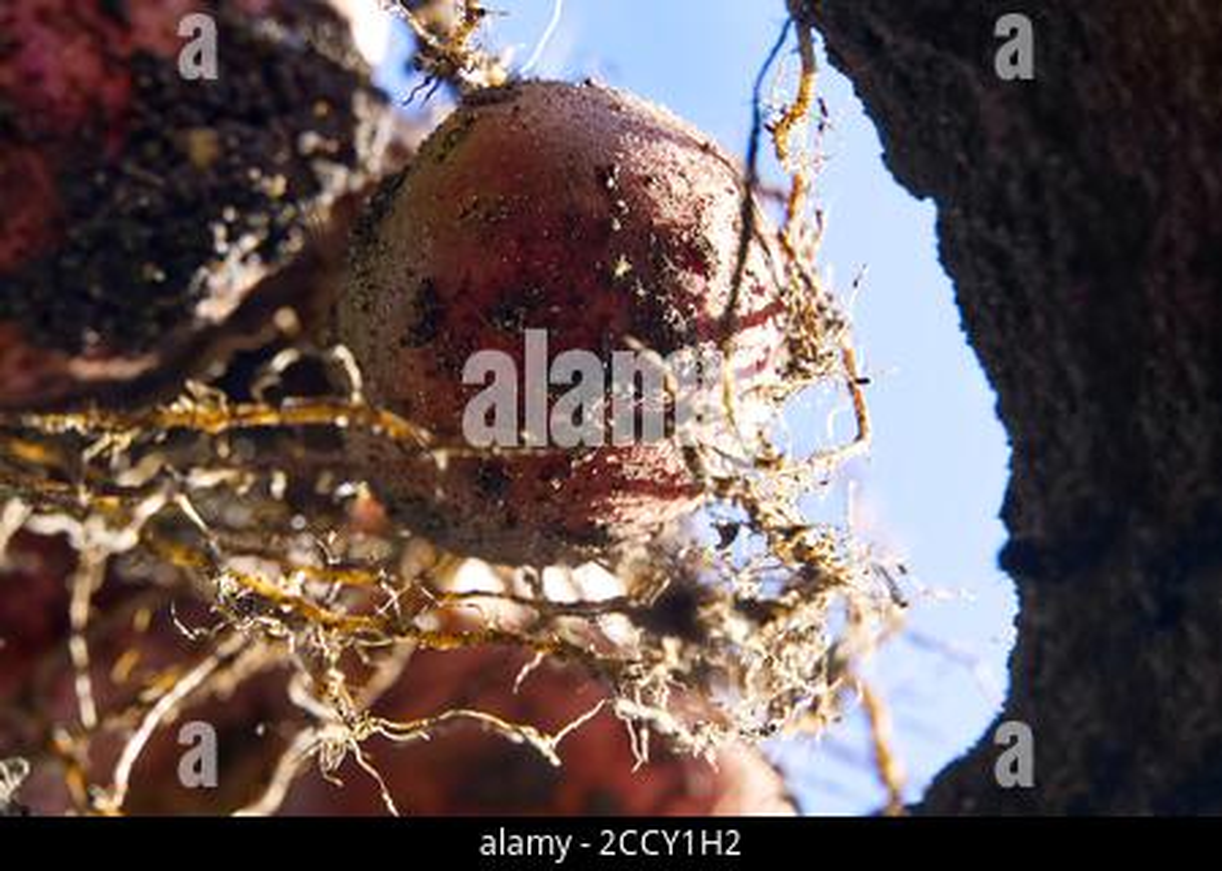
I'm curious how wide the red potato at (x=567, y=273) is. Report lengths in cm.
5.8 cm
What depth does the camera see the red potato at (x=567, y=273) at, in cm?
24.4 cm
